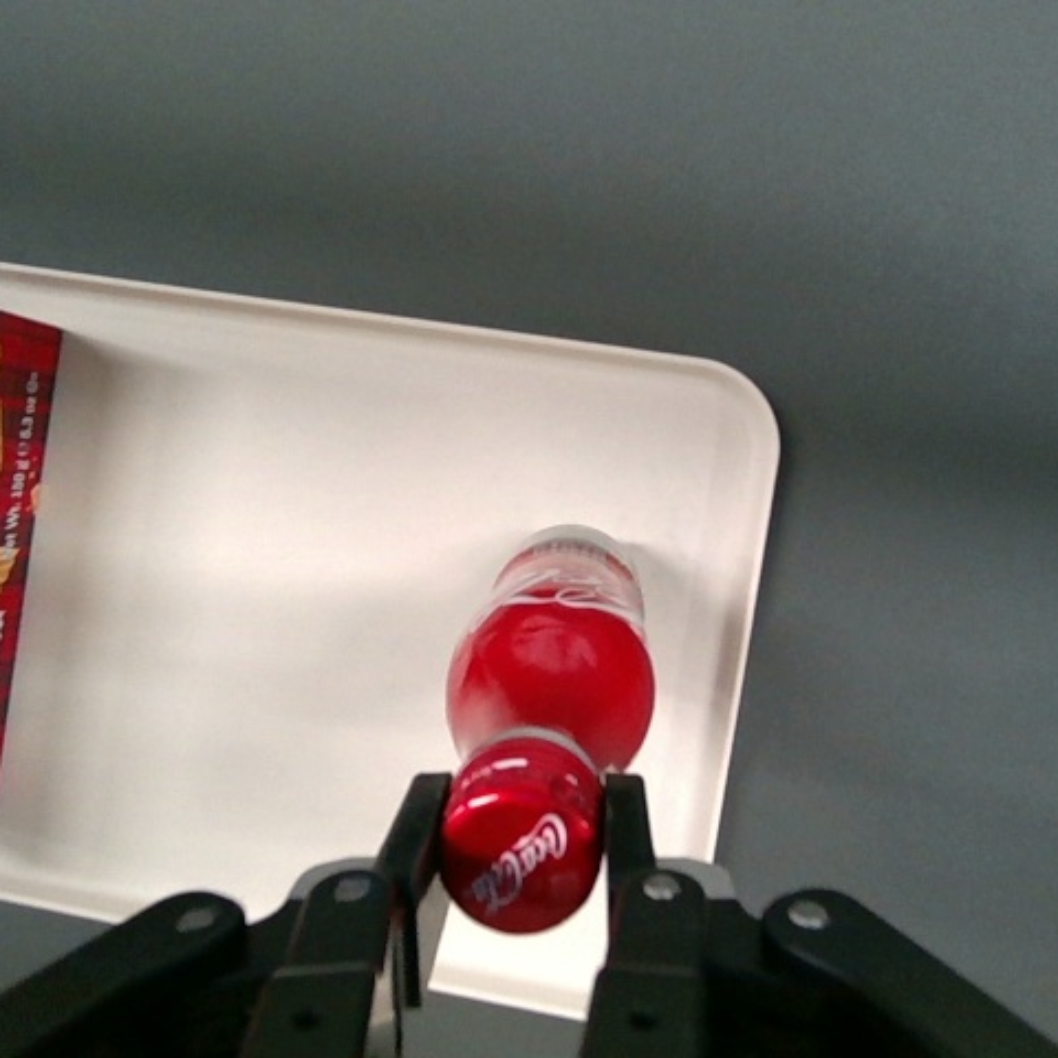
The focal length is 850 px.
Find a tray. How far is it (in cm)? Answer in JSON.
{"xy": [292, 490], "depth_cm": 35.2}
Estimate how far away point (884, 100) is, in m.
0.33
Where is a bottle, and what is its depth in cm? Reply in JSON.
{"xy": [552, 666], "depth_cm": 18.5}
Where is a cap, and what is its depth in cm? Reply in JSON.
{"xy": [523, 816], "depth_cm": 13.0}
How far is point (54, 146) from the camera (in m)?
0.36
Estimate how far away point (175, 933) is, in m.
0.10
